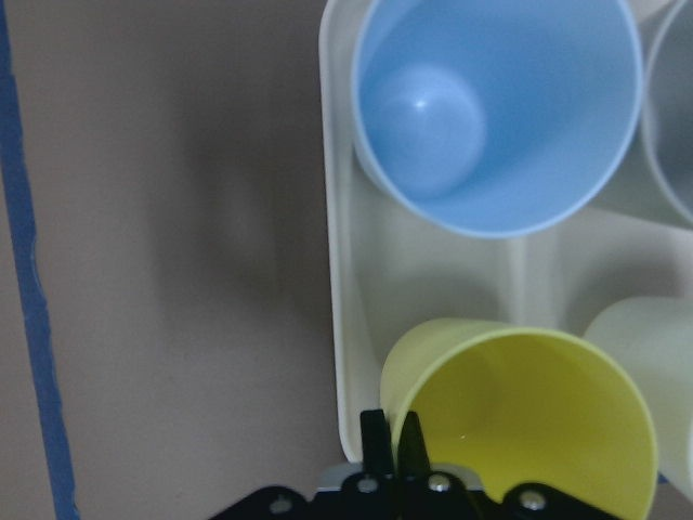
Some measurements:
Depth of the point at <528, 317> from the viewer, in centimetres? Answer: I'd say 23.2 cm.
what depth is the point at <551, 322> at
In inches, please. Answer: Looks like 9.2 in.
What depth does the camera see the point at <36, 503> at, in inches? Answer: It's 8.2 in away.
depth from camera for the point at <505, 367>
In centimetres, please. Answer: It's about 20.4 cm away.
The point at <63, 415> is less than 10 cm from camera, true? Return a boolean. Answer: False
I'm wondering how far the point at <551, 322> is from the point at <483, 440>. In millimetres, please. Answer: Approximately 65 mm.
